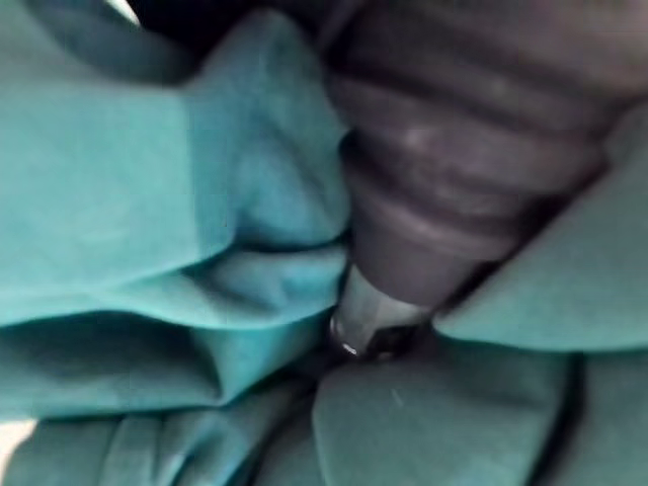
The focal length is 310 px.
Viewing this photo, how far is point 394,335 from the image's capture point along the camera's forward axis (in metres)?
0.074

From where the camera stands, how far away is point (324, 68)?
6.2cm

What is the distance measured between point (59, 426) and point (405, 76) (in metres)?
0.111

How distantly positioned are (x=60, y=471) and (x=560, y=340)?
11.6 cm

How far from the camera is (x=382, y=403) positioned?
0.069 metres

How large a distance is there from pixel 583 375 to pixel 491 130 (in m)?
0.053

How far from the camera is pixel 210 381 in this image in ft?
0.243

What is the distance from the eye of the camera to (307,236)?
67 mm

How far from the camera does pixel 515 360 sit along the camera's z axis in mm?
66

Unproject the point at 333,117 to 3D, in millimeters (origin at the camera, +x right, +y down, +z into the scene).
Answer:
(0, -29, 66)

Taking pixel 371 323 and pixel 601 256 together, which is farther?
pixel 371 323

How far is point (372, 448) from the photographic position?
0.216ft

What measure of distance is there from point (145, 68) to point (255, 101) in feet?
0.079

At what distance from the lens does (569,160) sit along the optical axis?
0.051 metres

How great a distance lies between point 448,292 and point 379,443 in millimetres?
36

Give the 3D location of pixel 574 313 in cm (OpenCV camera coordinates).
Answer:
(4.5, 1.2, 5.6)

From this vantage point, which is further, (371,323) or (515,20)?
(371,323)

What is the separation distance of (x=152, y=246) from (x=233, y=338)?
1.07 inches

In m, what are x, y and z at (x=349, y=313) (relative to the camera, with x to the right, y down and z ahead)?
(0.004, 0.015, 0.075)

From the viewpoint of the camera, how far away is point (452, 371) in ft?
0.224
